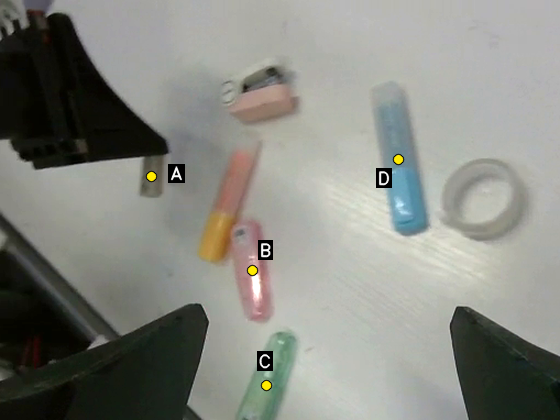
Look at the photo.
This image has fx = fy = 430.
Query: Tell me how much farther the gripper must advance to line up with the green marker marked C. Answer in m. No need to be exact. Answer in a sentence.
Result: Counting only the direction the gripper points, the green marker marked C is ahead of the jaw tips by 0.06 m.
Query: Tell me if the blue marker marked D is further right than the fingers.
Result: yes
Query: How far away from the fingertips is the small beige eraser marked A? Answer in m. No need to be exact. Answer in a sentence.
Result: The small beige eraser marked A is located 0.31 m from the end effector's fingertips.
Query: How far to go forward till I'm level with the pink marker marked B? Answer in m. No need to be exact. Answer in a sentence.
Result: Along the tool axis, the pink marker marked B sits beyond the tool tip by 0.14 m.
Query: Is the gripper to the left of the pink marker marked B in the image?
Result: no
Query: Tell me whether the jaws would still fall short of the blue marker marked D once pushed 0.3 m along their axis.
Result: no
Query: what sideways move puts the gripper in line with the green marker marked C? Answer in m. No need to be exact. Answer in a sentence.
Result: The lateral offset of the green marker marked C from the gripper fingertips is 0.05 m to the left.
